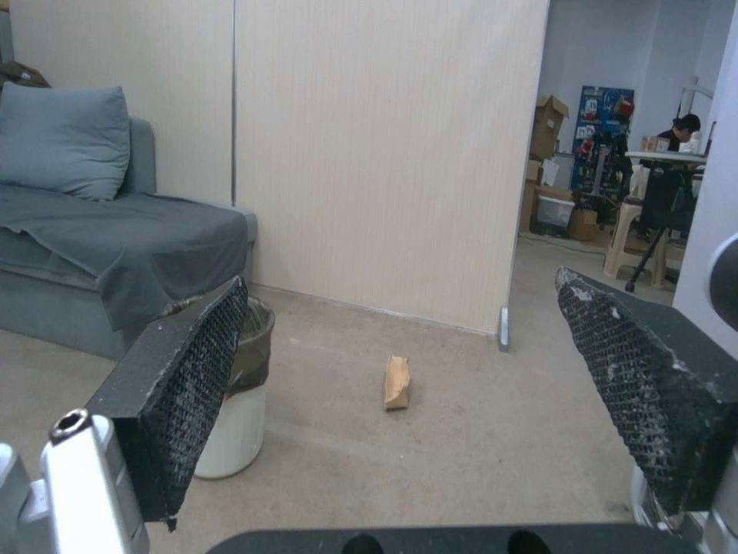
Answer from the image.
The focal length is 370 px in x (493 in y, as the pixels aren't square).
Input: Tell which is farther away: the spot at (281, 261) or the spot at (300, 498).
Output: the spot at (281, 261)
Input: Depth of the spot at (369, 227) from the viewer? A rough figure will do.
Output: 1.7 meters
Input: i need the depth for the spot at (524, 423)
A rough figure will do.
Output: 1.1 meters
